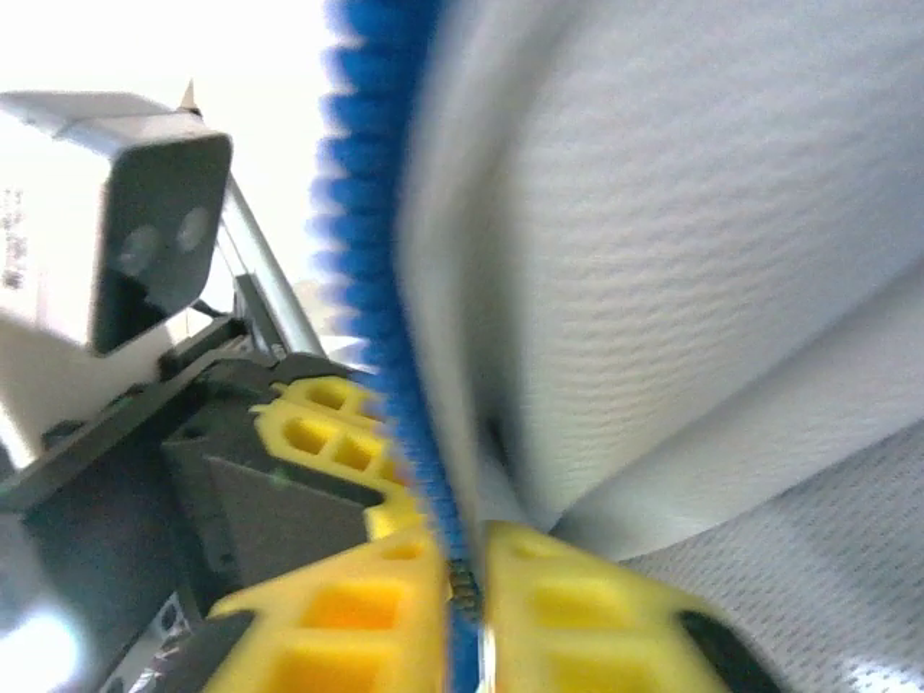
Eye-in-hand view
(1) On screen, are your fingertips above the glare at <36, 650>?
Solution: Yes
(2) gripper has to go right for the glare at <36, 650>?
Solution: No
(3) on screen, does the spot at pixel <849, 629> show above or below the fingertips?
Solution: Below
